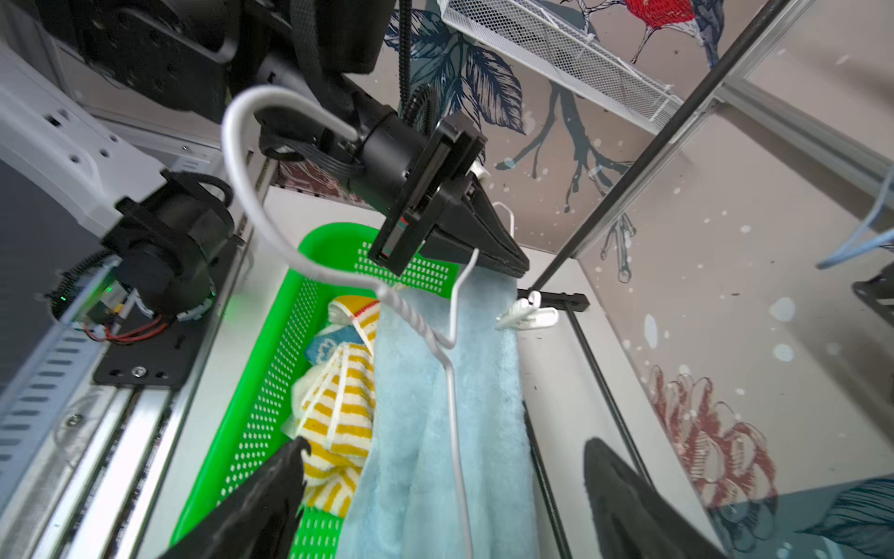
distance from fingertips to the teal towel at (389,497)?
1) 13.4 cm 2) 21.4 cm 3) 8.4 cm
2)
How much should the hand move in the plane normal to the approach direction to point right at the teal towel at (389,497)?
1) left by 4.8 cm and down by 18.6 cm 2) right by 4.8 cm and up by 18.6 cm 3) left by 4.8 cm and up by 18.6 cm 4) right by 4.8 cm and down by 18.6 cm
1)
